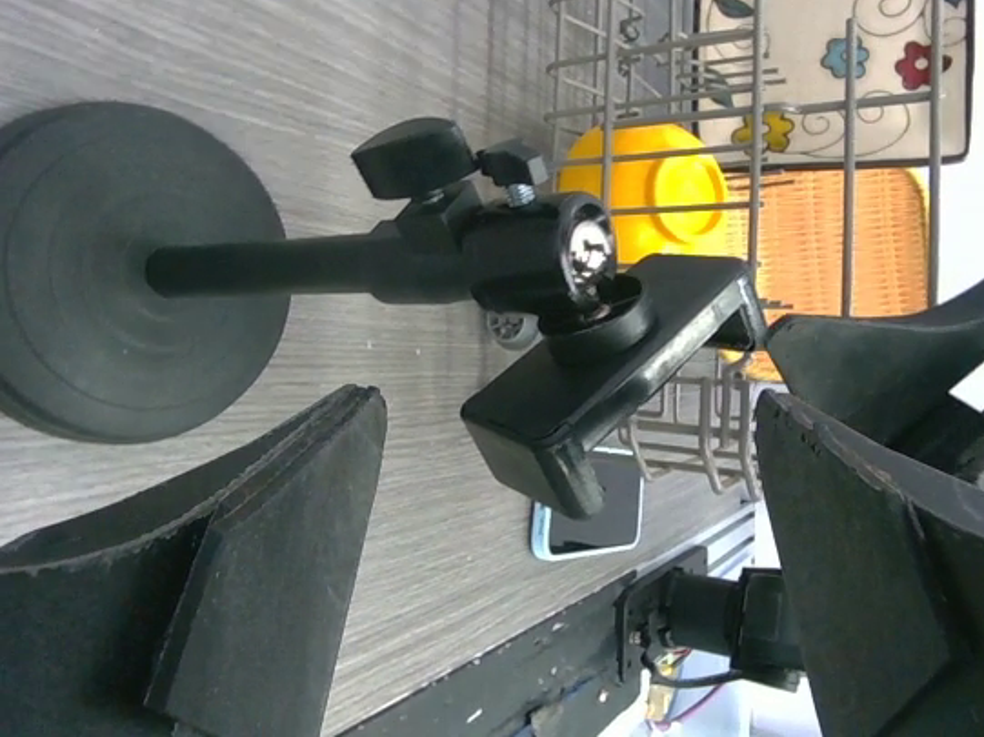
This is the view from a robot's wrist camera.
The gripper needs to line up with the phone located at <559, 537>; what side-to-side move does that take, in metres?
I'd say 0.012 m left.
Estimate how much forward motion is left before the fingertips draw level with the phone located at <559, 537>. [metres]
0.101 m forward.
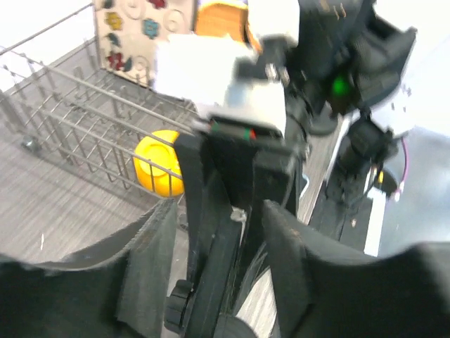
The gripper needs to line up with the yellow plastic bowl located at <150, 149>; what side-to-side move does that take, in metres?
I'd say 0.106 m left.
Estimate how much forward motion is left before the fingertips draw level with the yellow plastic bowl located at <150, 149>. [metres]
0.207 m forward.
